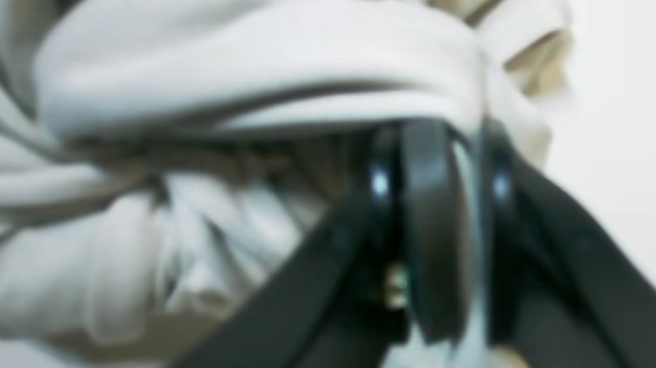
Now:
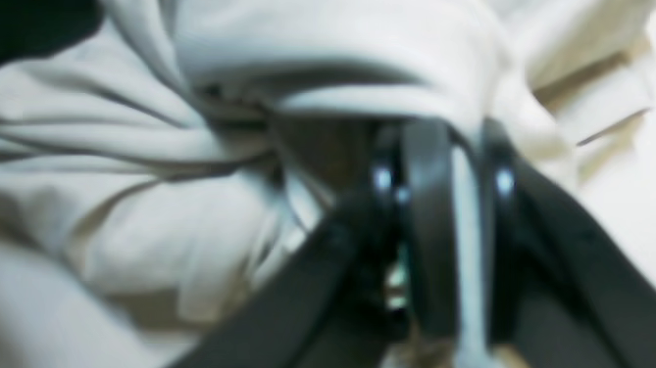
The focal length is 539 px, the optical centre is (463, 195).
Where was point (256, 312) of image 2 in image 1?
on the gripper
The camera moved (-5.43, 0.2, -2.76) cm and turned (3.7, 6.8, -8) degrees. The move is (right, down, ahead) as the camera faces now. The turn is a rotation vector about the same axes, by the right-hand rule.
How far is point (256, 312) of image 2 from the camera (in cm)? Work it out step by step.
In image 1: it moves with the camera, so can't triangulate
Depth ≈ 7.1 cm
